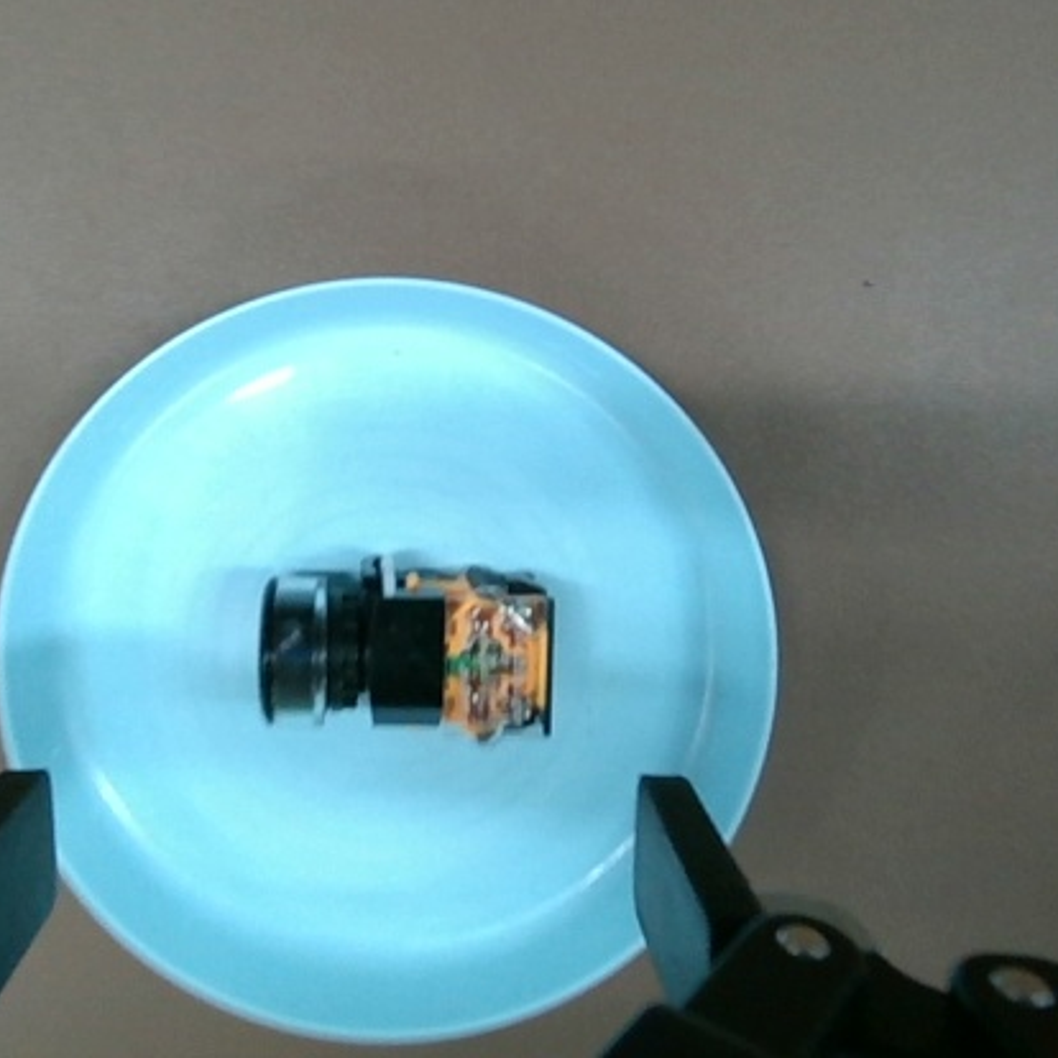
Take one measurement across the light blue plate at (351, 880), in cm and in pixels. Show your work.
Physical size: about 18.5 cm
Edge pixels: (144, 960), (620, 355)
Size in the image = sqrt((620 - 144)^2 + (960 - 355)^2) = 770 px
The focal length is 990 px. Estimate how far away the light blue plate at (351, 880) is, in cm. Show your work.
Depth = focal length * physical size / size in the image = 990 * 18.5 / 770 = 23.8 cm
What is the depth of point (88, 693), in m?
0.244
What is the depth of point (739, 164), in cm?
24.3
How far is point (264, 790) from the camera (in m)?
0.250
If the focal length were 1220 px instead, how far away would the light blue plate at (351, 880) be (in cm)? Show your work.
Depth = focal length * physical size / size in the image = 1220 * 18.5 / 770 = 29.3 cm
